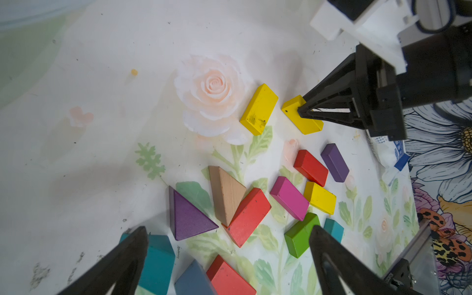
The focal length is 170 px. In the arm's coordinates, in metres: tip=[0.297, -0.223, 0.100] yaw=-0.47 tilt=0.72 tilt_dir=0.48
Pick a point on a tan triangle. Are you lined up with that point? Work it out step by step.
Tan triangle: pixel (228, 191)
Where the gripper would land, going straight down: (198, 207)
Gap right in the picture ~ 0.031 m
Gap up in the picture ~ 0.011 m
Picture right, in the arm's axes = (cos(yaw), sin(yaw)) = (cos(-0.47), sin(-0.47)) = (0.892, -0.453)
Picture up, in the arm's axes = (-sin(yaw), cos(yaw)) = (0.453, 0.892)
Move = gap right * picture right + gap up * picture up = 0.031 * (0.892, -0.453) + 0.011 * (0.453, 0.892) = (0.033, -0.004) m
Goal = tip + move = (0.297, -0.223) + (0.033, -0.004) = (0.330, -0.227) m
Distance to move = sqrt(0.033**2 + (-0.004)**2) = 0.033 m
Lined up (within 0.02 m)? 0.033 >= 0.02, so no
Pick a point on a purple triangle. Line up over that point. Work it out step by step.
Purple triangle: pixel (190, 222)
Where the gripper would land, going straight down: (198, 207)
Gap right in the picture ~ -0.008 m
Gap up in the picture ~ -0.012 m
Picture right, in the arm's axes = (cos(yaw), sin(yaw)) = (cos(-0.47), sin(-0.47)) = (0.892, -0.453)
Picture up, in the arm's axes = (-sin(yaw), cos(yaw)) = (0.453, 0.892)
Move = gap right * picture right + gap up * picture up = -0.008 * (0.892, -0.453) + (-0.012) * (0.453, 0.892) = (-0.013, -0.007) m
Goal = tip + move = (0.297, -0.223) + (-0.013, -0.007) = (0.284, -0.230) m
Distance to move = sqrt((-0.013)**2 + (-0.007)**2) = 0.015 m
Lined up before moving (within 0.02 m)? 0.015 < 0.02, so yes
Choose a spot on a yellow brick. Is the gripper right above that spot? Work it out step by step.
Yellow brick: pixel (261, 106)
Where the gripper would land, going straight down: (198, 207)
Gap right in the picture ~ 0.088 m
Gap up in the picture ~ 0.107 m
Picture right, in the arm's axes = (cos(yaw), sin(yaw)) = (cos(-0.47), sin(-0.47)) = (0.892, -0.453)
Picture up, in the arm's axes = (-sin(yaw), cos(yaw)) = (0.453, 0.892)
Move = gap right * picture right + gap up * picture up = 0.088 * (0.892, -0.453) + 0.107 * (0.453, 0.892) = (0.127, 0.056) m
Goal = tip + move = (0.297, -0.223) + (0.127, 0.056) = (0.424, -0.167) m
Distance to move = sqrt(0.127**2 + 0.056**2) = 0.139 m
Lined up (within 0.02 m)? 0.139 >= 0.02, so no
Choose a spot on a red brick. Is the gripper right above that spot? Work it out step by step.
Red brick: pixel (307, 165)
Where the gripper would land, going straight down: (198, 207)
Gap right in the picture ~ 0.173 m
Gap up in the picture ~ 0.033 m
Picture right, in the arm's axes = (cos(yaw), sin(yaw)) = (cos(-0.47), sin(-0.47)) = (0.892, -0.453)
Picture up, in the arm's axes = (-sin(yaw), cos(yaw)) = (0.453, 0.892)
Move = gap right * picture right + gap up * picture up = 0.173 * (0.892, -0.453) + 0.033 * (0.453, 0.892) = (0.169, -0.049) m
Goal = tip + move = (0.297, -0.223) + (0.169, -0.049) = (0.466, -0.272) m
Distance to move = sqrt(0.169**2 + (-0.049)**2) = 0.176 m
Lined up (within 0.02 m)? 0.176 >= 0.02, so no
